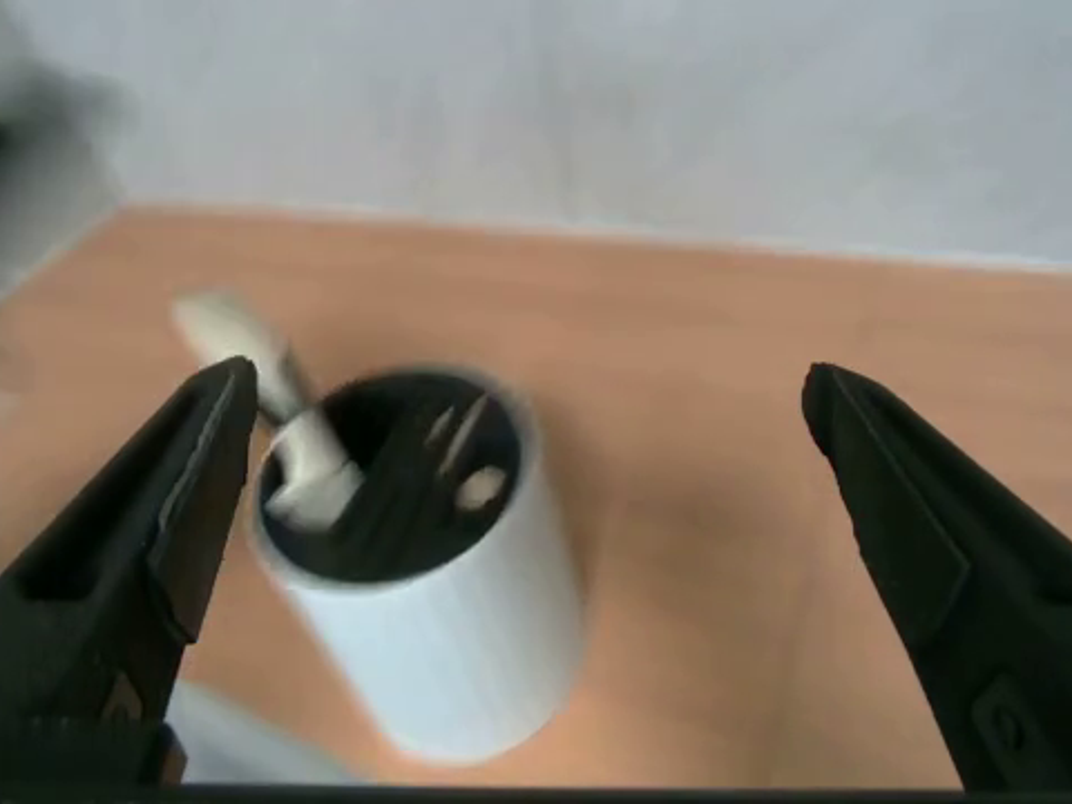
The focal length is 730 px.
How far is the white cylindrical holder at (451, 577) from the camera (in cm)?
37.3
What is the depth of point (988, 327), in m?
0.650
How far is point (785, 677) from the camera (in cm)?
46.3
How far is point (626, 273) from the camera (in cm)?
81.3
